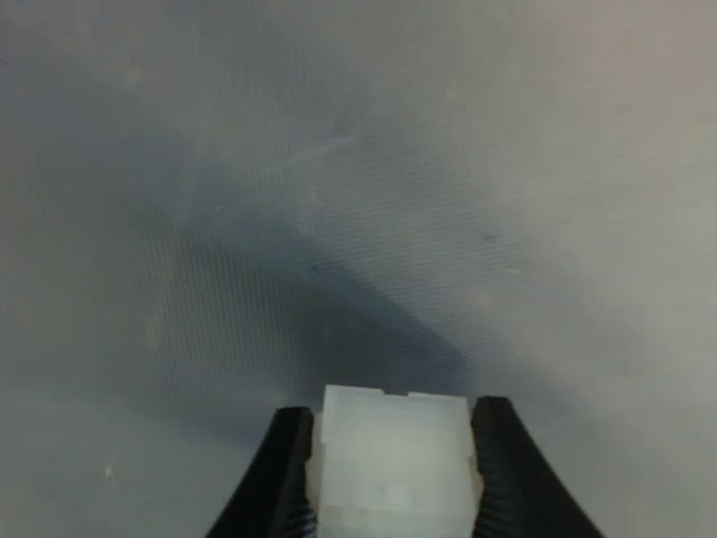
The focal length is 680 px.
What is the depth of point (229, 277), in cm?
11.4
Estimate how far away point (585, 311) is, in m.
0.116
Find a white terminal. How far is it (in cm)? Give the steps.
Position in the image: (392, 467)
Opposite edges: (307, 461), (476, 461)
Apparent size = 476 − 307 = 169 px
True size ≈ 2.6 cm
Depth = focal length × true size ÷ apparent size = 680 × 2.6 ÷ 169 = 10.5 cm
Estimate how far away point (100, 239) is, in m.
0.111
